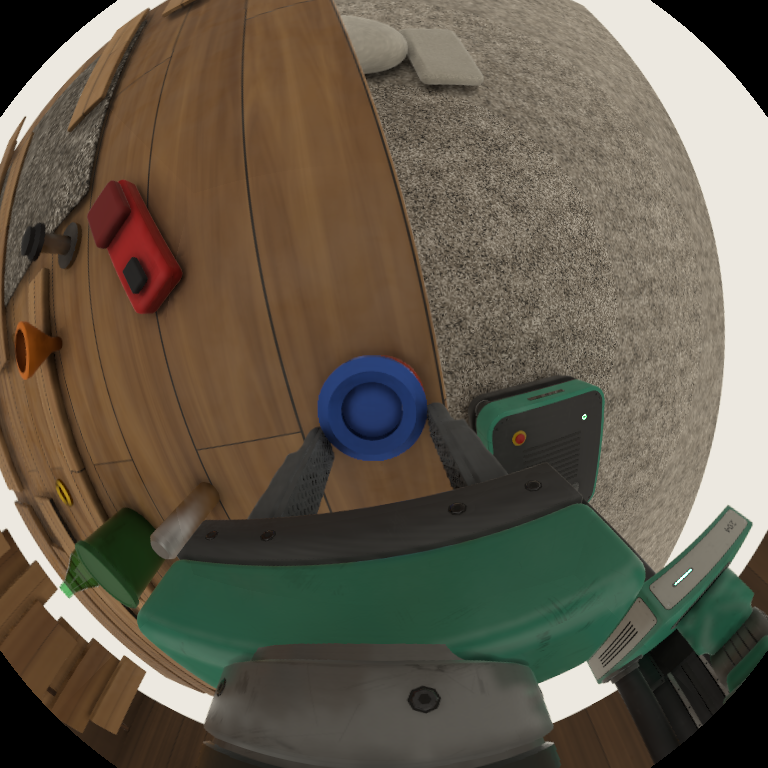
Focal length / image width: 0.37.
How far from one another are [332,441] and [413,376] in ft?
0.214

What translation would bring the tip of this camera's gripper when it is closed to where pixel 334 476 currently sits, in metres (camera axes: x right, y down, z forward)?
(-0.040, 0.050, 0.054)

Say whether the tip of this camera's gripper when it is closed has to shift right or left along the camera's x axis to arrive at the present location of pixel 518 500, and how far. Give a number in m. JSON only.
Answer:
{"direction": "right", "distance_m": 0.036}

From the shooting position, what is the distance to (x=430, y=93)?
0.713m

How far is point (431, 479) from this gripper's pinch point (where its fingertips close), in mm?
90

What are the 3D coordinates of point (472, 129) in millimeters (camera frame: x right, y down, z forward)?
(354, -1018, 760)

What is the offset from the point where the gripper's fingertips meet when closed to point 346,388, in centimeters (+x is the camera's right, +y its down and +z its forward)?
(-1.9, -2.9, -1.7)

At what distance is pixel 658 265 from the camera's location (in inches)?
34.23

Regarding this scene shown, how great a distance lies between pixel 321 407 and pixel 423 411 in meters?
0.062

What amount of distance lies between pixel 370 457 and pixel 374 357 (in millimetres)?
63

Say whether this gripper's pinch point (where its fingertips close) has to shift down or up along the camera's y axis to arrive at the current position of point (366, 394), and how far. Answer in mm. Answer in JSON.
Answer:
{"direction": "up", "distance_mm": 25}

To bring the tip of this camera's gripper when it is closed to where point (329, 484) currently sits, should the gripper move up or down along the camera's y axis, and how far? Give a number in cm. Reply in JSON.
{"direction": "down", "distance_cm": 5.9}

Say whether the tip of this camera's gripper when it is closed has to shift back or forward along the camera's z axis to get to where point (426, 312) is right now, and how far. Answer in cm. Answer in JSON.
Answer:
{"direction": "forward", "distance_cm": 2.7}

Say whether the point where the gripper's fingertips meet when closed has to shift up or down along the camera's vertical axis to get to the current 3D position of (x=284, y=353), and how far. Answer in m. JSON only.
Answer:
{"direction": "up", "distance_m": 0.056}

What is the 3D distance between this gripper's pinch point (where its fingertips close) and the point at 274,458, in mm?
112

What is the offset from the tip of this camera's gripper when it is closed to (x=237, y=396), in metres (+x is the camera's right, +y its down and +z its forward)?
(-0.122, -0.021, 0.036)

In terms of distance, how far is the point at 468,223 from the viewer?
0.861 meters

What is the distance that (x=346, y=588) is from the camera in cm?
4.4

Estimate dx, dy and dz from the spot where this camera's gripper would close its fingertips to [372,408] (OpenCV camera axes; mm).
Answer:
(-4, -16, -6)

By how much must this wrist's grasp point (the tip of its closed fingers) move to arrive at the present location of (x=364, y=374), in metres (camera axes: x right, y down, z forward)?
(-0.008, -0.037, -0.021)
